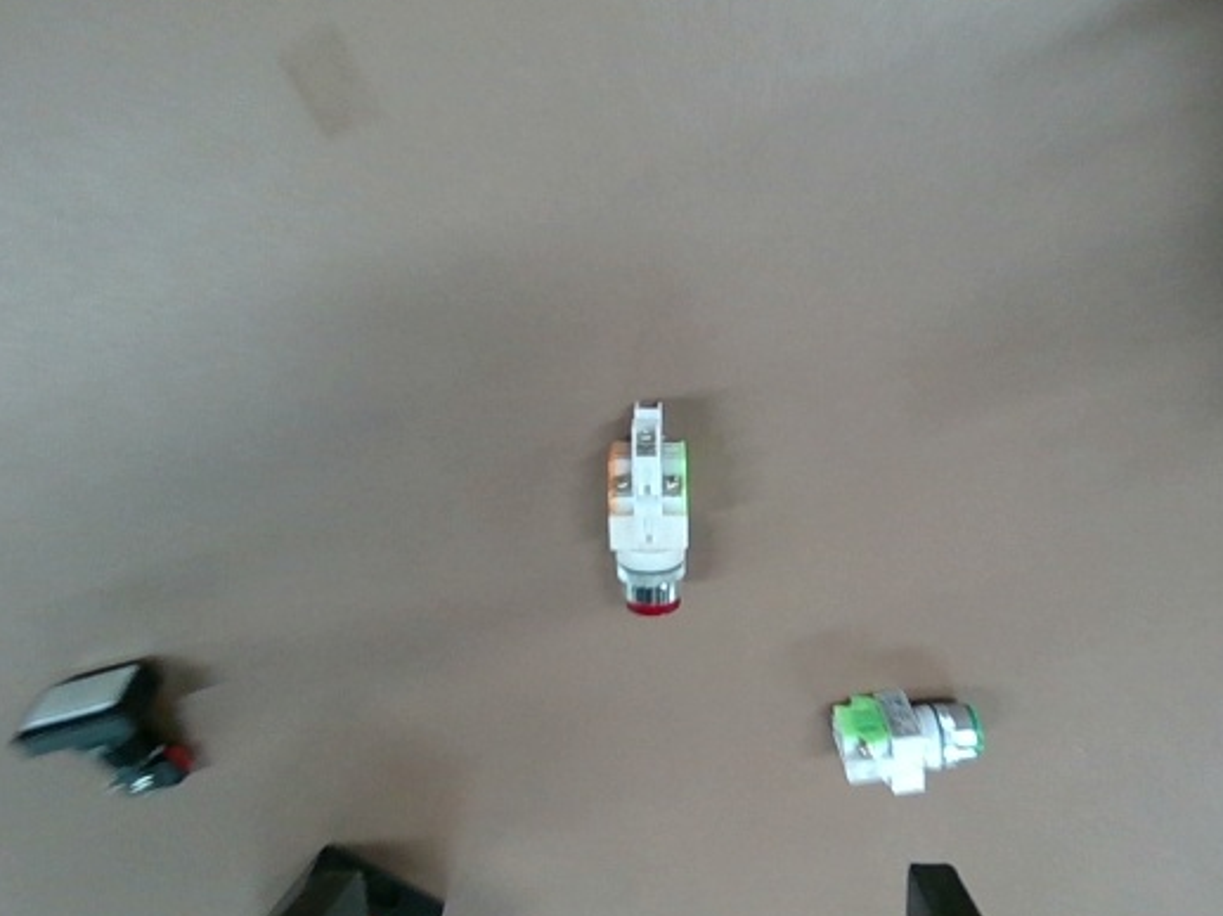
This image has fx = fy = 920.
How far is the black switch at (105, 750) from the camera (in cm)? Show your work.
True span ≈ 5.4 cm
Edges: (76, 678), (121, 790)
Span in the image = sqrt((121 - 76)^2 + (790 - 678)^2) = 121 px
Distance from the camera = focal length * true span / span in the image = 920 * 5.4 / 121 = 41.1 cm
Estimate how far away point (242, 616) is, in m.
0.397
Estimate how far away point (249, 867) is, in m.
0.459
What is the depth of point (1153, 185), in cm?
33.5
